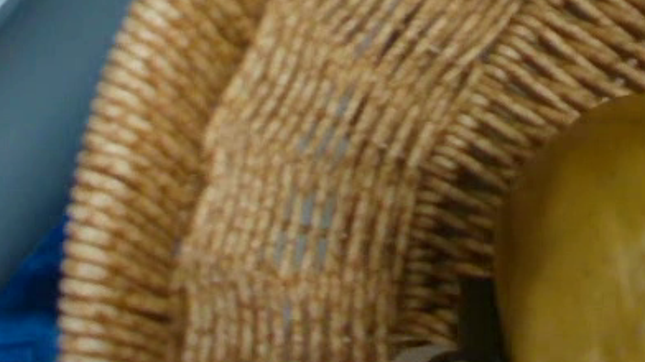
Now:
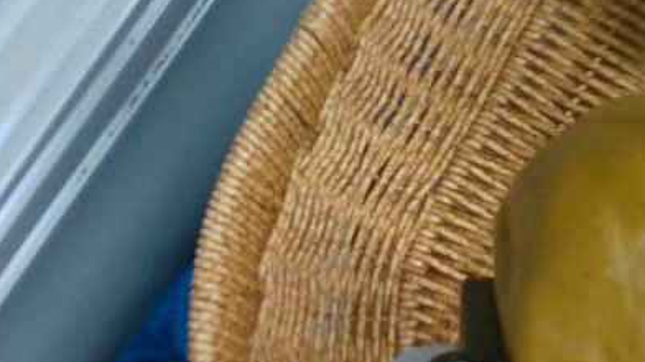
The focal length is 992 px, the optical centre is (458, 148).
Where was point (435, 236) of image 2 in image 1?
[478, 126]
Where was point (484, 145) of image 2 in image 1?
out of view
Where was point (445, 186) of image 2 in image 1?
[500, 54]
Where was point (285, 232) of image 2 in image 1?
[255, 83]
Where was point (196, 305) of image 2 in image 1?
[86, 178]
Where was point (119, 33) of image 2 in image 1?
out of view
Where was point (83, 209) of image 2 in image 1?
out of view
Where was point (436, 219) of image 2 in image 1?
[483, 102]
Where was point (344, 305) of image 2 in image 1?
[331, 214]
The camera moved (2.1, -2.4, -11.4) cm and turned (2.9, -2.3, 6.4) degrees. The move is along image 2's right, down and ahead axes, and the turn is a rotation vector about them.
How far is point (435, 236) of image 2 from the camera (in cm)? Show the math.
In image 1: (478, 126)
Lens distortion: small
With the camera's turn undone = (478, 126) rotated by (-2.9, 2.3, -6.4) degrees = (518, 172)
Disparity in x = 518 − 435 = 83 px
Pixels from centre = 518 − 458 = 60 px
Depth = (focal length × move right − pixels from centre × move ahead) ÷ disparity = (992 × 2.1 − 60 × (-11.4)) ÷ 83 = (2083.2 − (-684)) ÷ 83 = 2767.2 ÷ 83 = 33.3 cm
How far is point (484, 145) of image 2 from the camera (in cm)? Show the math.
In image 1: out of view, so can't triangulate
Depth by eye ≈ 33.6 cm
